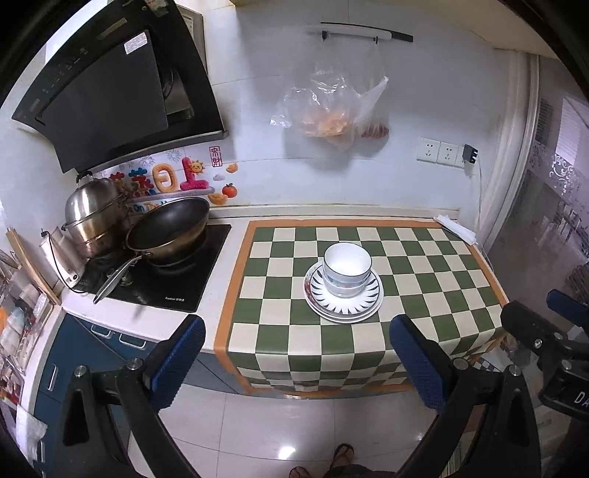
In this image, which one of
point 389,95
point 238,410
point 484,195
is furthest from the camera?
point 238,410

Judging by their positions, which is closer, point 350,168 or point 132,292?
point 132,292

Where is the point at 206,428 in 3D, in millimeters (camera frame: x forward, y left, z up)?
(829, 466, -929)

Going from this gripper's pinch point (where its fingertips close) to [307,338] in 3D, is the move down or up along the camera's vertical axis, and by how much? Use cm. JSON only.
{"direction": "down", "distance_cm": 16.3}

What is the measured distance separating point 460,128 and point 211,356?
42.45 inches

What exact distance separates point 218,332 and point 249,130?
605 millimetres

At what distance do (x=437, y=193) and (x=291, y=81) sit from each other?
2.226ft

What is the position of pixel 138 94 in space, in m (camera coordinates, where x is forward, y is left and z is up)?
(0.356, 0.396, 0.390)

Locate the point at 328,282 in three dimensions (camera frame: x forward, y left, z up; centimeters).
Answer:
(50.0, -7.1, -7.4)

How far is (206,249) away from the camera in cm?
72.4

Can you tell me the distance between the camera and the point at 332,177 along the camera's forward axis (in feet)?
2.483

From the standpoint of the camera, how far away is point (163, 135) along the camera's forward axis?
1.853ft

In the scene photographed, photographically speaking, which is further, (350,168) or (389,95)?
(350,168)

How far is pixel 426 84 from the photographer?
0.482 m

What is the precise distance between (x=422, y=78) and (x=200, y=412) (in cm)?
173.5

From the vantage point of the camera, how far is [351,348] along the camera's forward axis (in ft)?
1.490

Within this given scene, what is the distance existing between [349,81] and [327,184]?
382mm

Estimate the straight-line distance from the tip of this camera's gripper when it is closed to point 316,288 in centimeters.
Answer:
42.6

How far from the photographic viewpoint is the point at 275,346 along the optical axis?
46.7 cm

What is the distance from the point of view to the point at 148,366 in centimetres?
6.6

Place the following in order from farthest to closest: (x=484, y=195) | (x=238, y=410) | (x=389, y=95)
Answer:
(x=238, y=410)
(x=484, y=195)
(x=389, y=95)

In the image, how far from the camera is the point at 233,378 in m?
0.668

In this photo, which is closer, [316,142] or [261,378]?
[261,378]

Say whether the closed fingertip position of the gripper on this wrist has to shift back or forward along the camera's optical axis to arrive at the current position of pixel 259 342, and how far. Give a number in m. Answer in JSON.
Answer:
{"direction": "forward", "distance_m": 0.344}

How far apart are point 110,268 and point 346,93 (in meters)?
0.954

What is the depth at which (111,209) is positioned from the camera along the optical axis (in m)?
0.589

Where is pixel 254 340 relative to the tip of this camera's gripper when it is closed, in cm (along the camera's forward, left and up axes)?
(35.0, 9.4, -17.1)
